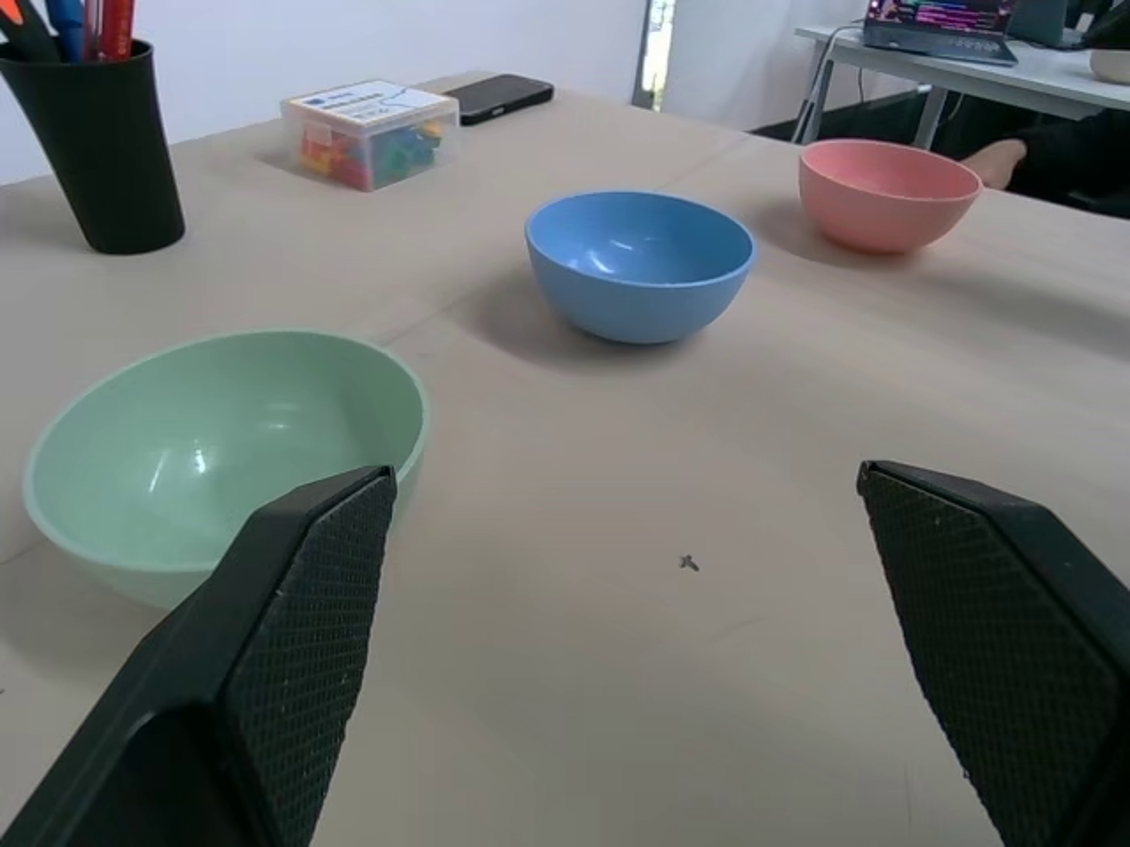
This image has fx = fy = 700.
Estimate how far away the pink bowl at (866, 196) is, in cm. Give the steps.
Physical size ≈ 11.5 cm
Edges: (800, 186), (966, 211)
Size in the image = √((966 - 800)² + (211 - 186)²) = 168 px
Depth = focal length · physical size / size in the image = 700 · 11.5 / 168 = 47.9 cm
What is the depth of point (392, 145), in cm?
58.6
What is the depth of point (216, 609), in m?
0.063
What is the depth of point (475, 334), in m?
0.406
